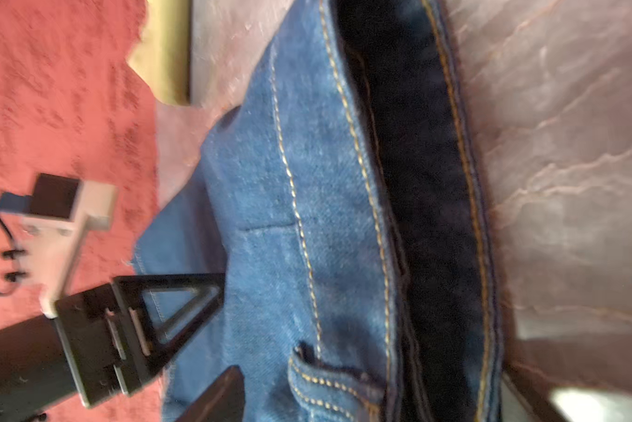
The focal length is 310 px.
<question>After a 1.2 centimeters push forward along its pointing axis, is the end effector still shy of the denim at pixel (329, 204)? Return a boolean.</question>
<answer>true</answer>
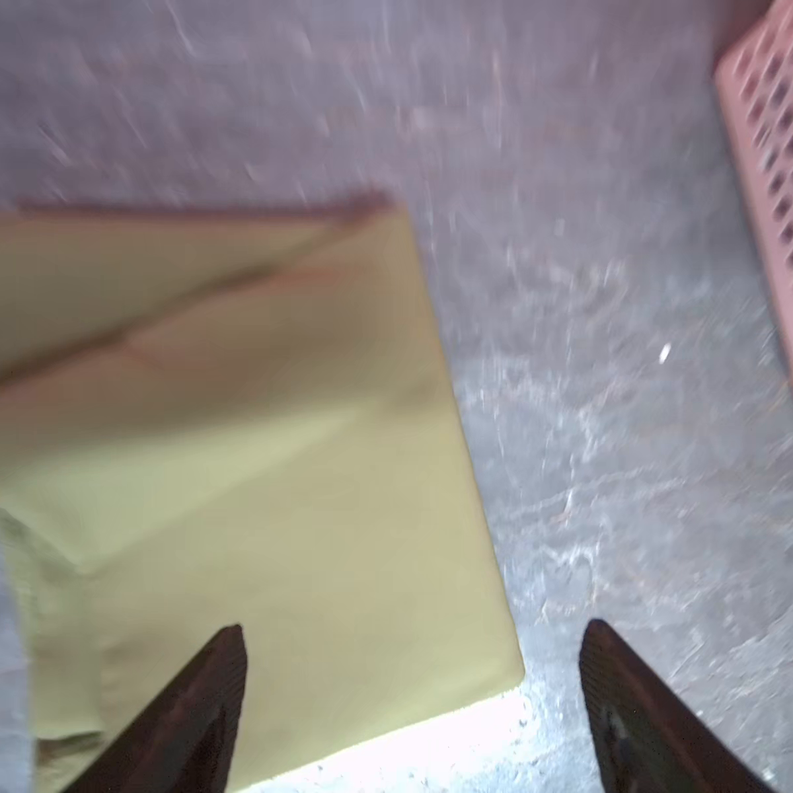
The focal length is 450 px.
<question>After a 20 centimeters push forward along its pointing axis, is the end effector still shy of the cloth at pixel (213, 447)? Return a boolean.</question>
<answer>false</answer>
